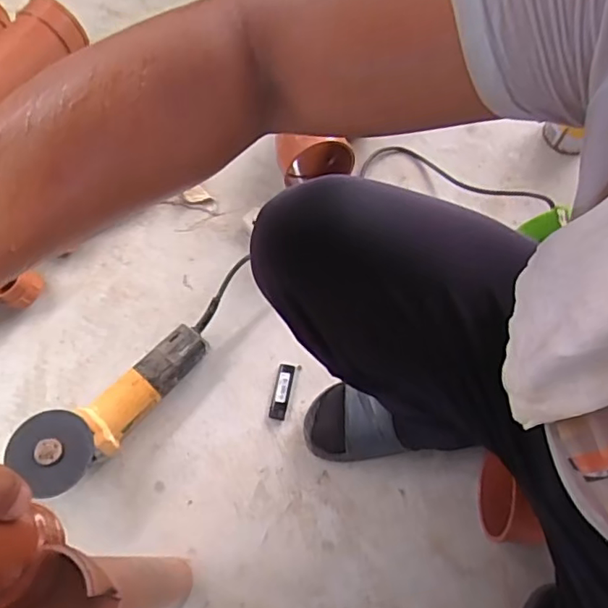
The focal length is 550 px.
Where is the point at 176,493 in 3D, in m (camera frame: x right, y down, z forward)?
(-0.163, 0.242, 0.704)

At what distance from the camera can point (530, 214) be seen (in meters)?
0.85

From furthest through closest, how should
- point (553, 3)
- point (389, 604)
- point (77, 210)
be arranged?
point (389, 604)
point (77, 210)
point (553, 3)

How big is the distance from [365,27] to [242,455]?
0.57m

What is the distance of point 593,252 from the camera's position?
0.884 ft

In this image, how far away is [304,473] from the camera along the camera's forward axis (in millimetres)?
710

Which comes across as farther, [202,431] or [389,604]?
[202,431]

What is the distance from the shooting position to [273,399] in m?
0.74

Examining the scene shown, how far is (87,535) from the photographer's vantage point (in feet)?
2.20

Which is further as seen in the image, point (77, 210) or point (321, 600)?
point (321, 600)

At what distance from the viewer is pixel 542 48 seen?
0.24m

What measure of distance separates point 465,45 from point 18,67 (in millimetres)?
847

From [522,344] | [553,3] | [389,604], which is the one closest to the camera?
[553,3]

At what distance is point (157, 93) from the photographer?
0.844 feet

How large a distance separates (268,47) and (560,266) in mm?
191

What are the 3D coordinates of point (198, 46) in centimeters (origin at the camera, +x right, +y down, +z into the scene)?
(-5.1, -12.4, 26.4)

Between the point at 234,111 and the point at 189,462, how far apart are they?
54.6cm

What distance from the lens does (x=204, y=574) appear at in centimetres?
66.7

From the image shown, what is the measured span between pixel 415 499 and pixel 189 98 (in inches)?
23.09

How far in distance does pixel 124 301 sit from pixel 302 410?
0.31 metres

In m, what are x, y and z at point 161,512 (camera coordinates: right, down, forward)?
(-0.180, 0.263, 0.695)

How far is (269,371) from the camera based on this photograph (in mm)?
764

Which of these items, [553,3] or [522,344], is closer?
[553,3]
